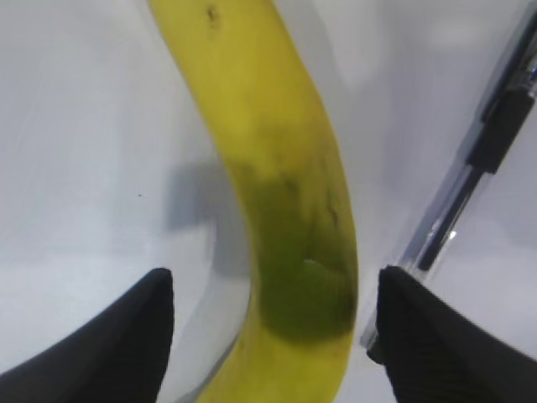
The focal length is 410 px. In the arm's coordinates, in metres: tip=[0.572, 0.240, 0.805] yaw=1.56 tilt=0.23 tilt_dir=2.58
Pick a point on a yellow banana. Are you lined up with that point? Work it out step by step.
Yellow banana: pixel (284, 189)
Where the gripper would land: (276, 296)
Gap right in the image ≈ 0.002 m
Gap up in the image ≈ 0.031 m
Image right, in the arm's axes = (cos(yaw), sin(yaw)) = (cos(1.56), sin(1.56)) = (0.011, 1.000)
Image up, in the arm's axes = (-sin(yaw), cos(yaw)) = (-1.000, 0.011)
Move = gap right × image right + gap up × image up = 0.002 × (0.011, 1.000) + 0.031 × (-1.000, 0.011) = (-0.031, 0.002) m
New position = tip + move = (0.572, 0.240) + (-0.031, 0.002) = (0.541, 0.242) m
Length of the move = √((-0.031)² + 0.002²) = 0.031 m
Lined up (within 0.02 m)? 0.031 ≥ 0.02, so no
